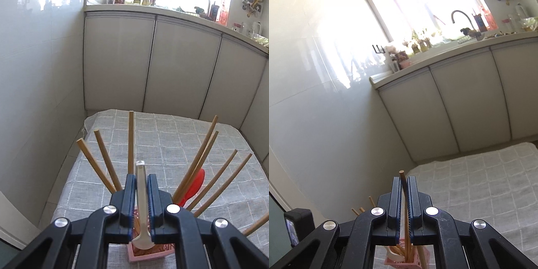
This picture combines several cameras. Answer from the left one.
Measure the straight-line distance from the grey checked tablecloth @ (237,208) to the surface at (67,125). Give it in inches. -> 31.1 in
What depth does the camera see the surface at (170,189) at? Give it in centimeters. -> 33.4 cm
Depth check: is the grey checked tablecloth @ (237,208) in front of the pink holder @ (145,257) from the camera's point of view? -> no
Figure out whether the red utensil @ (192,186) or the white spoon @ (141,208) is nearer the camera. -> the white spoon
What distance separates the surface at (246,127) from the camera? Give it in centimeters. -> 102.3 cm
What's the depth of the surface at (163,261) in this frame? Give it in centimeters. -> 20.0 cm
